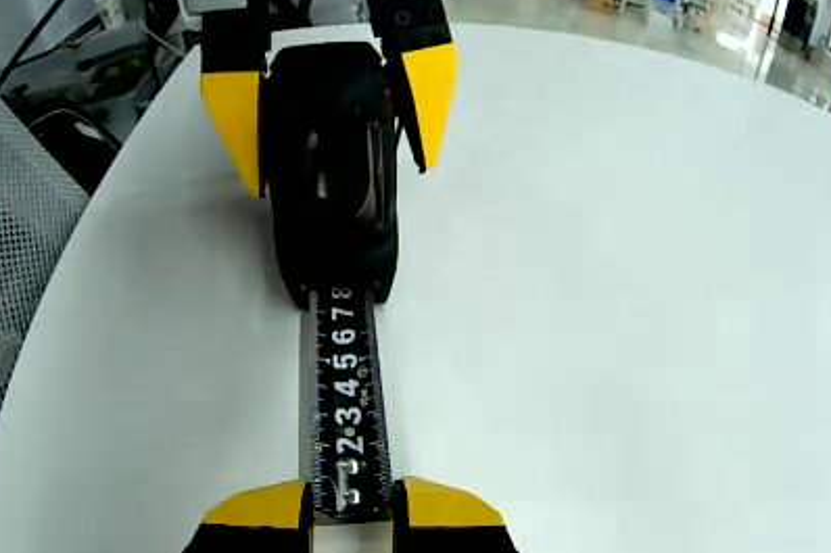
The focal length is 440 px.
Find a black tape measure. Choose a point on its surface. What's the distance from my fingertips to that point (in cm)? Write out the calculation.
Where the fingertips would meet: pixel (366, 465), depth ≈ 12.5 cm
Black tape measure: pixel (351, 483), depth ≈ 11.3 cm
Forward = object depth - fingertip depth = 11.3 - 12.5 = -1.2 cm
Right of the fingertips ≈ -0.5 cm
Down from the fingertips ≈ 0.0 cm
Distance = sqrt(forward^2 + right^2 + down^2) = sqrt((-1.2)^2 + (-0.5)^2 + 0.0^2) = 1.3 cm
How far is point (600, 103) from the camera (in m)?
0.30
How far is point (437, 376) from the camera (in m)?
0.15
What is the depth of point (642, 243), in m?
0.19
